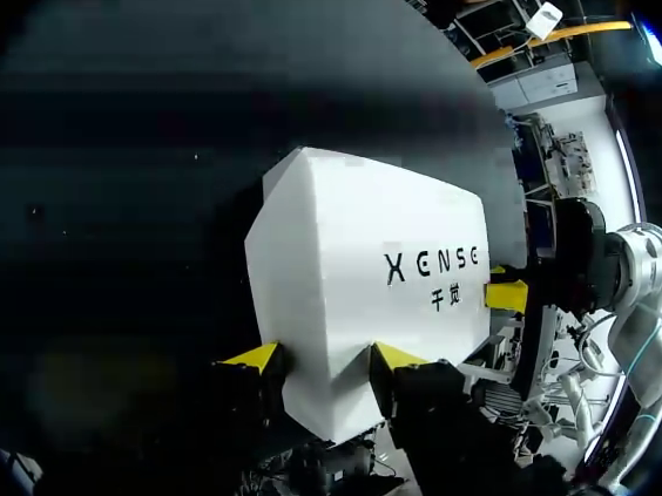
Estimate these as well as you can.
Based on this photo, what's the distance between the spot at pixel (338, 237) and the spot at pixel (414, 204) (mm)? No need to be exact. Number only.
61
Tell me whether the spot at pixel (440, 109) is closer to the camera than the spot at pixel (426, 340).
no
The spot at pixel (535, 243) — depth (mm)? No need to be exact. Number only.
3123
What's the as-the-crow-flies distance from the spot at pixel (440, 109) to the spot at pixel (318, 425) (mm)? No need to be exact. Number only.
356
